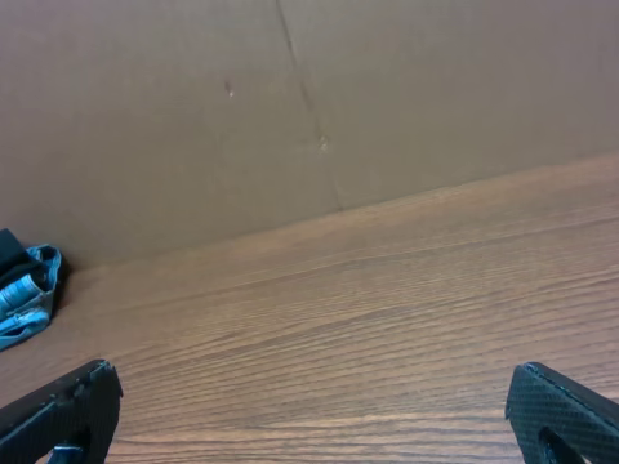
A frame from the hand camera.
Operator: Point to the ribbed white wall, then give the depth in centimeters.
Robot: Not in the image.
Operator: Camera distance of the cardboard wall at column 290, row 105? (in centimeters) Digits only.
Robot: 57.8
